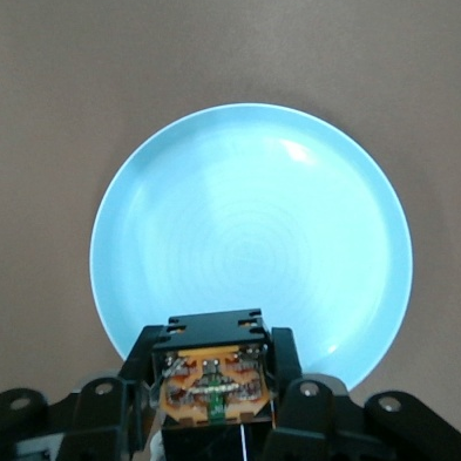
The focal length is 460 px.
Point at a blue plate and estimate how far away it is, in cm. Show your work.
Pixel: (248, 205)
Edges: (96, 216), (411, 260)
Size in pixels = √((411 - 96)² + (260 - 216)²) = 318 px
True size ≈ 18.4 cm
Distance from the camera = focal length × true size / size in pixels = 460 × 18.4 / 318 = 26.6 cm
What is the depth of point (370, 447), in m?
0.105
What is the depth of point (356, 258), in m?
0.273
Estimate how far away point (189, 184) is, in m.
0.277
